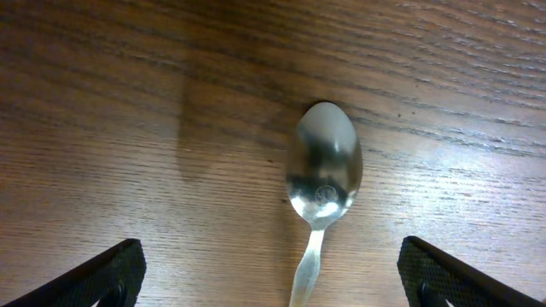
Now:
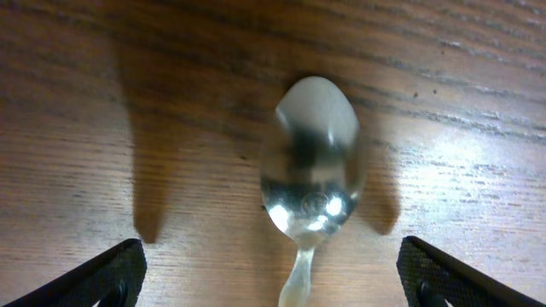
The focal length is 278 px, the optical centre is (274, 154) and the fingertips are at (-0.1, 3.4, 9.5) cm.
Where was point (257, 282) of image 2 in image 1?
[275, 267]
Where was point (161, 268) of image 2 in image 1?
[197, 252]
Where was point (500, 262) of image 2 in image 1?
[477, 252]
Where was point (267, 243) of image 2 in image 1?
[285, 231]
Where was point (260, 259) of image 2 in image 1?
[279, 245]
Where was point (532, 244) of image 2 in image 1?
[503, 236]
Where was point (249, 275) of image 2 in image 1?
[269, 260]
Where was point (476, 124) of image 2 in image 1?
[446, 137]
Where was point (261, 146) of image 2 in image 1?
[285, 152]
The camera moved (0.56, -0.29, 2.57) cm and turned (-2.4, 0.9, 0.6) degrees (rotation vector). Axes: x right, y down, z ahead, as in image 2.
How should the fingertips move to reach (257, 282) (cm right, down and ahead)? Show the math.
Same point in image 1: (275, 267)
Lens distortion: small
With the camera's turn undone = (275, 267) rotated by (2.4, -0.9, -0.6) degrees = (272, 254)
Shift in y = 254 − 282 = -28 px
Pixels from centre = 254 − 154 = 100 px
Depth = (focal length × move down − pixels from centre × move ahead) / shift = (278 × (-0.29) − 100 × 2.57) / (-28) = (-80.62 − 257) / (-28) = -337.62 / (-28) = 12.1 cm
Right of the camera = (x − centre x) × depth / focal length = (257 − 274) × 12.1 / 278 = -0.7 cm
Down from the camera = (y − centre y) × depth / focal length = (282 − 154) × 12.1 / 278 = 5.6 cm
From the fingertips = (right, down, depth) − fingertips = (-0.7, 5.6, 12.1) − (-0.1, 3.4, 9.5) = (-0.6, 2.2, 2.6) cm
Would the fingertips close on that exact spot? no
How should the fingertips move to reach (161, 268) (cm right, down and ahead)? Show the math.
Same point in image 1: (197, 252)
Lens distortion: small
With the camera's turn undone = (197, 252) rotated by (2.4, -0.9, -0.6) degrees = (194, 240)
Shift in x = 194 − 161 = 33 px
Pixels from centre = 194 − 274 = -80 px
Depth = (focal length × move right − pixels from centre × move ahead) / shift = (278 × 0.56 − (-80) × 2.57) / 33 = (155.68 − (-205.6)) / 33 = 361.28 / 33 = 10.9 cm
Right of the camera = (x − centre x) × depth / focal length = (161 − 274) × 10.9 / 278 = -4.4 cm
Down from the camera = (y − centre y) × depth / focal length = (268 − 154) × 10.9 / 278 = 4.5 cm
From the fingertips = (right, down, depth) − fingertips = (-4.4, 4.5, 10.9) − (-0.1, 3.4, 9.5) = (-4.3, 1.1, 1.4) cm
Would the fingertips close on that exact spot? maybe
